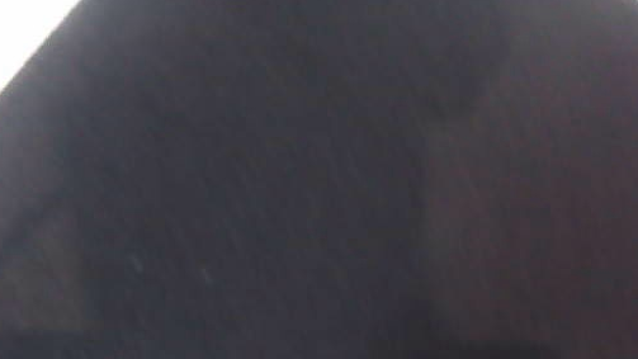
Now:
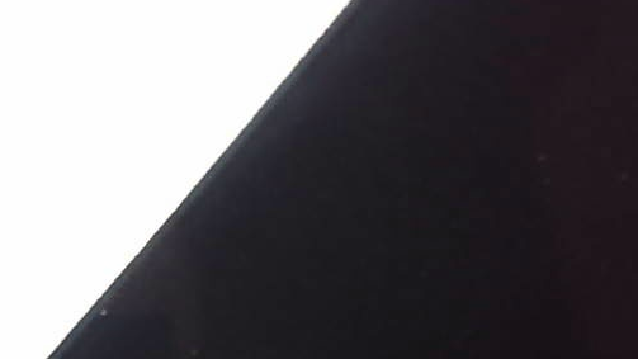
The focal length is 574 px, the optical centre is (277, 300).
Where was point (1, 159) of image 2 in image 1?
out of view
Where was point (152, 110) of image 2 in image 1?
out of view
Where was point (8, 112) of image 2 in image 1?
out of view
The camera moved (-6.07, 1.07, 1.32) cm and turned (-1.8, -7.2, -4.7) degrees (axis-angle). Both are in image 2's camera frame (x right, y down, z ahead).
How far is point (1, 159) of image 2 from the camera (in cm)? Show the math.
Same point in image 1: out of view, so can't triangulate
Estimated depth: about 12.7 cm
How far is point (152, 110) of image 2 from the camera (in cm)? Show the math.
Same point in image 1: out of view, so can't triangulate
Estimated depth: about 12.0 cm
